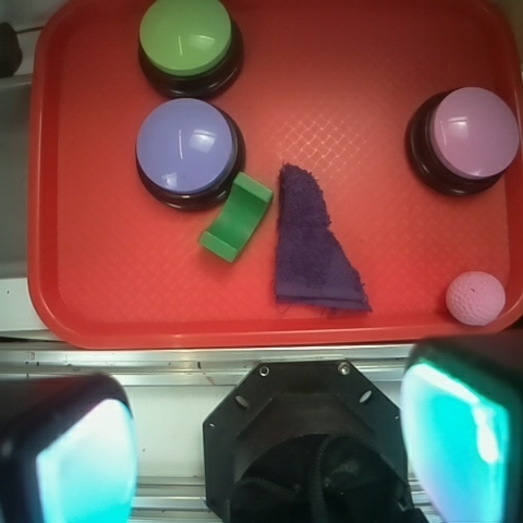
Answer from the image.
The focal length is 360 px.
The real-world width of the green block is close to 31 millimetres.
The estimated depth of the green block from the camera is 279 millimetres.
The maximum extent of the green block is roughly 61 millimetres.
Straight-line distance, the green block near (x=235, y=218) to the purple button near (x=186, y=148): 62 millimetres.
Relative to the camera, the purple button sits at a depth of 258 millimetres.
The direct distance between the rag near (x=312, y=245) and the red tray near (x=377, y=65) works out to 166 millimetres.
